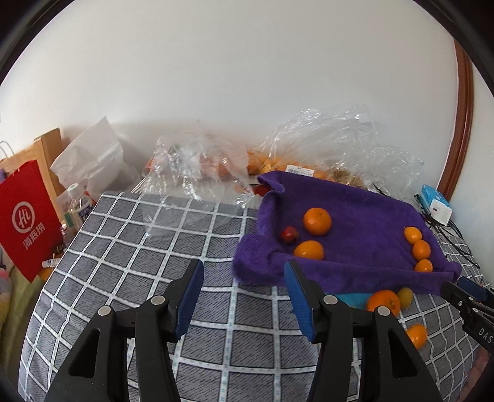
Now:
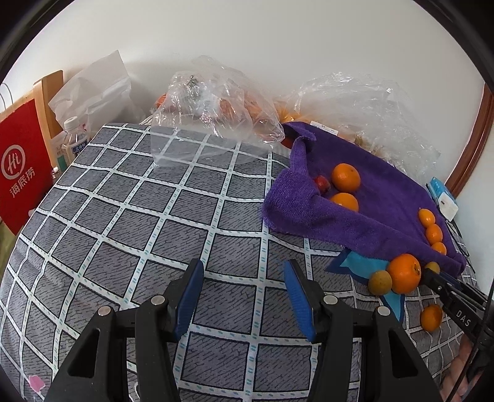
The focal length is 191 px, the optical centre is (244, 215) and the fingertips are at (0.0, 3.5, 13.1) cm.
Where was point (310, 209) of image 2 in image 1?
[270, 265]
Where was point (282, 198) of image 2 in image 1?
[245, 258]
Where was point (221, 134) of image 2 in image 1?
[201, 197]
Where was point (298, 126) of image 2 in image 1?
[269, 179]
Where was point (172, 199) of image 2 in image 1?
[163, 263]
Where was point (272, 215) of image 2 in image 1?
[240, 272]
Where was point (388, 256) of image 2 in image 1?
[360, 289]
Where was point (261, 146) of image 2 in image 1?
[238, 204]
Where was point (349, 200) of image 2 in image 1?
[313, 247]
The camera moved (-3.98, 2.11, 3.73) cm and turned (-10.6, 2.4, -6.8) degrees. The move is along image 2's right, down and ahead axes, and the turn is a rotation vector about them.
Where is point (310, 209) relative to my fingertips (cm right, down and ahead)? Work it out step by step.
In image 1: (270, 265)
Lens distortion: small
Without the rotation = (270, 265) rotated by (10.6, -2.4, 6.8) degrees = (257, 231)
Parallax in x = 257 - 310 = -53 px
Pixels from centre = 257 - 244 = 13 px
Depth = (focal length · move right - pixels from centre · move ahead) / parallax = (191 · (-3.98) - 13 · 3.73) / (-53) = (-760.18 - 48.49) / (-53) = -808.67 / (-53) = 15.3 cm
Right of the camera ≈ 5.5 cm
Down from the camera ≈ -0.5 cm
From the fingertips = (right, down, depth) - fingertips = (5.5, -0.5, 15.3) - (0.0, 3.5, 13.1) = (5.5, -4.0, 2.2) cm
Is that point where the fingertips would close? no
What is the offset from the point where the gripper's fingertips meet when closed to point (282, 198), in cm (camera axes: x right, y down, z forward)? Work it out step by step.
In image 1: (245, 258)
Lens distortion: small
Without the rotation = (245, 258) rotated by (10.6, -2.4, 6.8) degrees = (234, 221)
Parallax in x = 234 - 282 = -48 px
Pixels from centre = 234 - 244 = -10 px
Depth = (focal length · move right - pixels from centre · move ahead) / parallax = (191 · (-3.98) - (-10) · 3.73) / (-48) = (-760.18 - (-37.3)) / (-48) = -722.88 / (-48) = 15.1 cm
Right of the camera = (x - centre x) · depth / focal length = (282 - 244) · 15.1 / 191 = 3.0 cm
Down from the camera = (y - centre y) · depth / focal length = (198 - 215) · 15.1 / 191 = -1.3 cm
From the fingertips = (right, down, depth) - fingertips = (3.0, -1.3, 15.1) - (0.0, 3.5, 13.1) = (3.0, -4.8, 2.0) cm
Is that point where the fingertips would close? no
